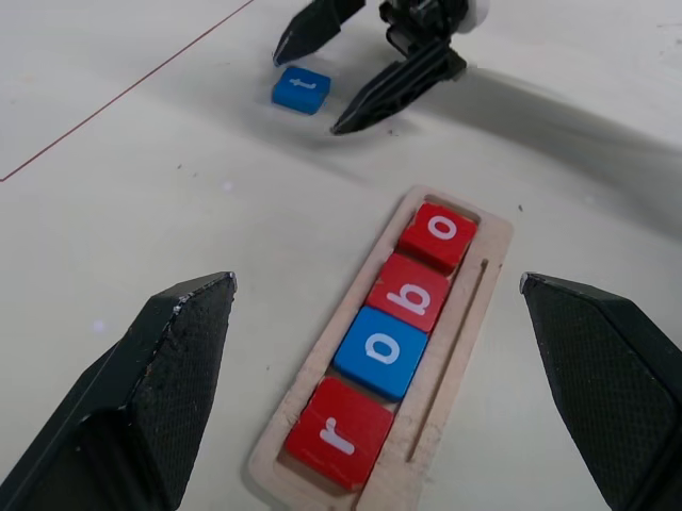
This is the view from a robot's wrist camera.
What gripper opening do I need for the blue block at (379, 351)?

32 millimeters.

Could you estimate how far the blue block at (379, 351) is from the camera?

172 millimeters.

